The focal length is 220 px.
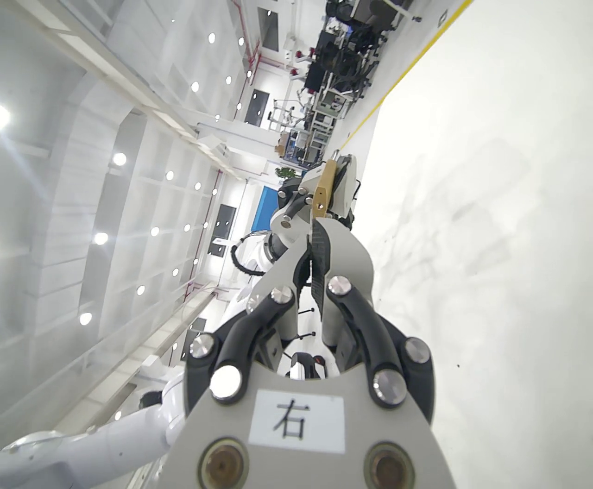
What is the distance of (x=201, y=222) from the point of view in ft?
20.825

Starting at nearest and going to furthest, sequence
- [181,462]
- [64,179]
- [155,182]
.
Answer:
[181,462] → [64,179] → [155,182]

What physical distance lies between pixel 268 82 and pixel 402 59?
4.770 metres

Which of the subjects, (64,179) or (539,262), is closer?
(539,262)

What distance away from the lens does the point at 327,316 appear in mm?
88

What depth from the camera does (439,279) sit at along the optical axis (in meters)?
0.235

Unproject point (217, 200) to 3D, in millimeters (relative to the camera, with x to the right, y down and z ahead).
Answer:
(-2383, -932, 6417)

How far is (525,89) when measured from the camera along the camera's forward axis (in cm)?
18.0

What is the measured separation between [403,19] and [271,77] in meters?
4.233

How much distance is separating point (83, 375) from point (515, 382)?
18.527ft

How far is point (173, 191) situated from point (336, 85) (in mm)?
4268

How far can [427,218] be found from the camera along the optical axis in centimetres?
28.1

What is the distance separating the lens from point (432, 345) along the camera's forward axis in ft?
0.721

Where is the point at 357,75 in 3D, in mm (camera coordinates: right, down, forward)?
(1098, -2995, 4118)

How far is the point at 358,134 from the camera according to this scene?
12.453 ft

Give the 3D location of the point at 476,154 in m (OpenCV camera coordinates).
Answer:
(0.184, -0.081, 0.224)

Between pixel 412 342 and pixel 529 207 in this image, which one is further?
pixel 529 207

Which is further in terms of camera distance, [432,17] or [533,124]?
[432,17]

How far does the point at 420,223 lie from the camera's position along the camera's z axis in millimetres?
291

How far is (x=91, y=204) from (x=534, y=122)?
441.2cm

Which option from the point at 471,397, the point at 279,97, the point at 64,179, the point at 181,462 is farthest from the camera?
the point at 279,97

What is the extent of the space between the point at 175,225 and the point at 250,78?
182.18 inches

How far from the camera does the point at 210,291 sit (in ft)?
20.793
